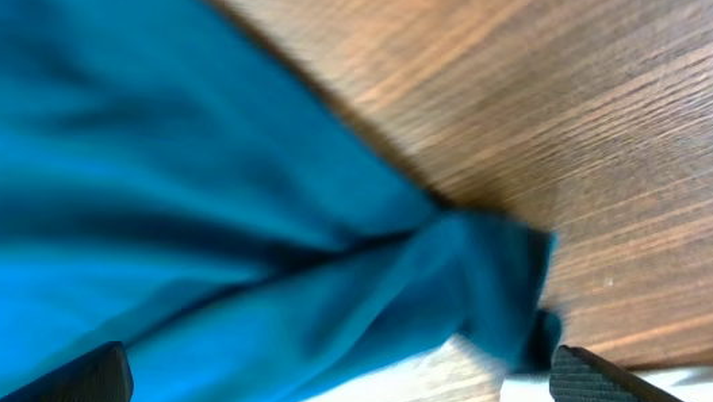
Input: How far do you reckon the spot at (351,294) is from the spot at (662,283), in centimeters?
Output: Roughly 10.7 cm in a straight line.
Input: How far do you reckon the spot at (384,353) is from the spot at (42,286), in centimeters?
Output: Roughly 16.8 cm in a straight line.
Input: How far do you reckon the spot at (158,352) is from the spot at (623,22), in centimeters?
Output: Roughly 22.0 cm in a straight line.
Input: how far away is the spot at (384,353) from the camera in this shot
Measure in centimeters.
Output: It's about 18.3 cm away.
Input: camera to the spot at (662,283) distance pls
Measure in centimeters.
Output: The depth is 14.7 cm.
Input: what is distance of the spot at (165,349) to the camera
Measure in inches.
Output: About 8.0 in from the camera.
